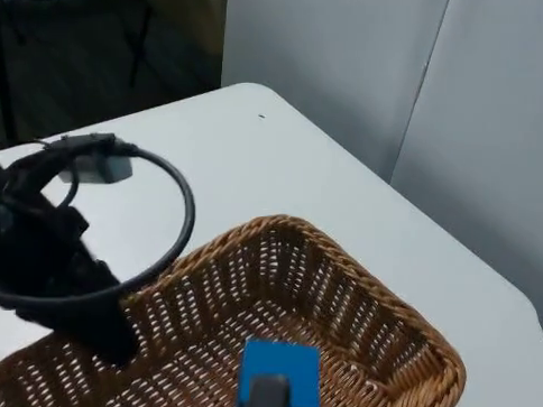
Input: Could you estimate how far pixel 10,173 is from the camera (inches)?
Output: Roughly 14.7 inches
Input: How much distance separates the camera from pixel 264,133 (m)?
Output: Roughly 0.908 metres
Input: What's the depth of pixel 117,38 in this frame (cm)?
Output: Roughly 268.3 centimetres
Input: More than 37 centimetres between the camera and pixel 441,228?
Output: Yes
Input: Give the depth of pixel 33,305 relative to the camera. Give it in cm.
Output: Roughly 36.3 centimetres
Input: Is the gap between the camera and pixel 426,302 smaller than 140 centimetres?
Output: Yes
